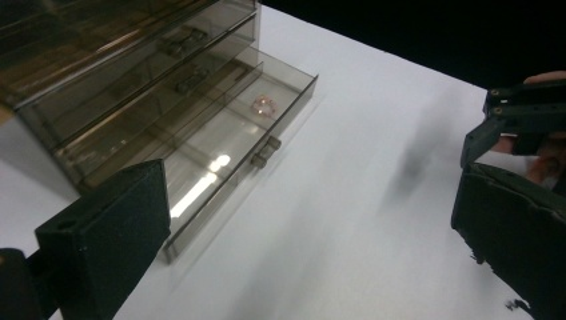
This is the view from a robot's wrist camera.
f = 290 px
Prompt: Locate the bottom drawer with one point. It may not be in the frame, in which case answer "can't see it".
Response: (234, 143)

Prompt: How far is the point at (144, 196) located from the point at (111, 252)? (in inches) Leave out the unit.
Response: 0.6

